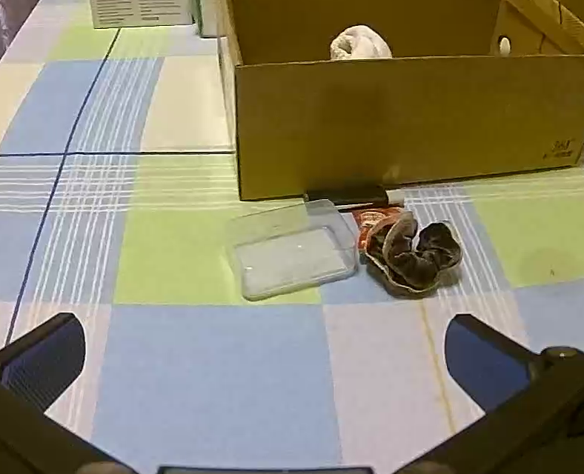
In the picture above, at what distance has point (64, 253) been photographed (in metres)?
0.402

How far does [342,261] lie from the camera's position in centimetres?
41.0

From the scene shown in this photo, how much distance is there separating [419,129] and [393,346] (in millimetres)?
172

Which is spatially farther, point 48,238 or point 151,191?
point 151,191

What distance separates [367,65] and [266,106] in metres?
0.077

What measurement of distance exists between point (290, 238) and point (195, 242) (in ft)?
0.238

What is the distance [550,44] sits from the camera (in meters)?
0.495

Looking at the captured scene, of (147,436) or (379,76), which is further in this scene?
(379,76)

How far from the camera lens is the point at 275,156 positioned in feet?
1.380

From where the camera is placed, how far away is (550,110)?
17.14 inches

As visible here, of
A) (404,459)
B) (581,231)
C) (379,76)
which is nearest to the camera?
(404,459)

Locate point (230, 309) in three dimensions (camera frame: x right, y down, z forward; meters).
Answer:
(-0.042, 0.050, 0.378)

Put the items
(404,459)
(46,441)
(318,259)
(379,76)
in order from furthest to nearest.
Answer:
(318,259), (379,76), (404,459), (46,441)

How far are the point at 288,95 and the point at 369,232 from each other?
114mm

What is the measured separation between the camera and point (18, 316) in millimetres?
359

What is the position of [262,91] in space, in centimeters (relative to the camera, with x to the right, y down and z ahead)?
(-2.0, -10.1, 37.3)

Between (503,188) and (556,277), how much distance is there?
0.346 feet

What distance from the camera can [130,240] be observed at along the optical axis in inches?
16.42

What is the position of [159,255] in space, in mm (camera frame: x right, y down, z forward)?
(-99, 14, 409)

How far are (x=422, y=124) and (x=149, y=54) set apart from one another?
349 mm

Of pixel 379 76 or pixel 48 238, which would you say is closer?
pixel 379 76

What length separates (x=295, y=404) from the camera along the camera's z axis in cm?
33.1

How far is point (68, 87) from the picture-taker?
55.6 centimetres
